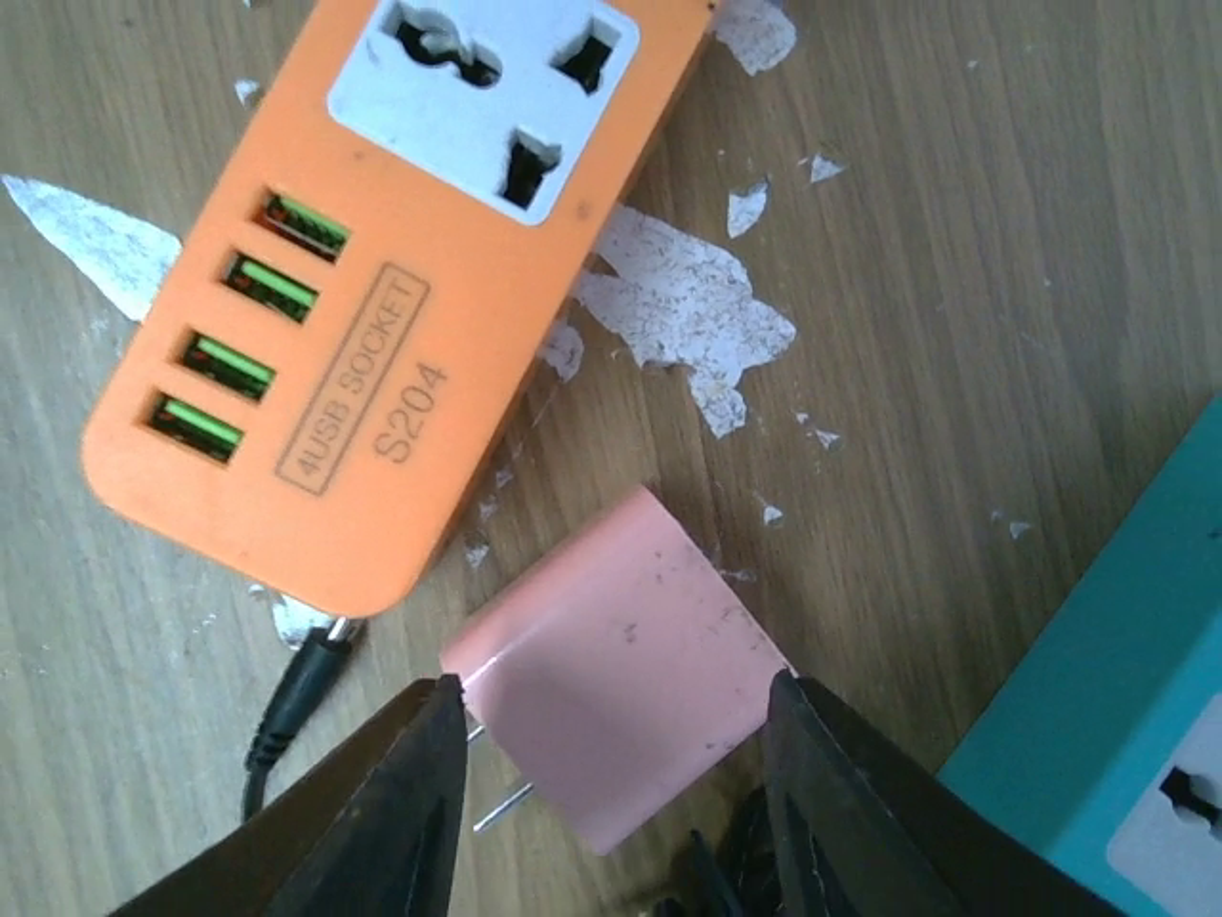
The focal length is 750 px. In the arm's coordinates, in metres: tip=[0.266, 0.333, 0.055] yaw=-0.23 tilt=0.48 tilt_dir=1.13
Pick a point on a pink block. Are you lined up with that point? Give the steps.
Pink block: pixel (617, 669)
Where the gripper would land: (605, 681)
Gap right in the picture ≈ 0.002 m
Gap up in the picture ≈ 0.001 m
Picture right, in the arm's axes = (cos(yaw), sin(yaw)) = (cos(-0.23), sin(-0.23)) = (0.974, -0.228)
Picture up, in the arm's axes = (-sin(yaw), cos(yaw)) = (0.228, 0.974)
Move = gap right × picture right + gap up × picture up = 0.002 × (0.974, -0.228) + 0.001 × (0.228, 0.974) = (0.002, 0.001) m
Target = tip + move = (0.266, 0.333) + (0.002, 0.001) = (0.268, 0.334) m
Length of the move = √(0.002² + 0.001²) = 0.002 m
Lined up (within 0.02 m)? 0.002 < 0.02, so yes
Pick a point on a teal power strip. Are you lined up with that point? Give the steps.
Teal power strip: pixel (1075, 746)
Where the gripper would land: (605, 681)
Gap right in the picture ≈ 0.080 m
Gap up in the picture ≈ -0.015 m
Picture right, in the arm's axes = (cos(yaw), sin(yaw)) = (cos(-0.23), sin(-0.23)) = (0.974, -0.228)
Picture up, in the arm's axes = (-sin(yaw), cos(yaw)) = (0.228, 0.974)
Move = gap right × picture right + gap up × picture up = 0.080 × (0.974, -0.228) + (-0.015) × (0.228, 0.974) = (0.074, -0.033) m
Target = tip + move = (0.266, 0.333) + (0.074, -0.033) = (0.340, 0.300) m
Length of the move = √(0.074² + (-0.033)²) = 0.081 m
Lined up (within 0.02 m)? 0.081 ≥ 0.02, so no
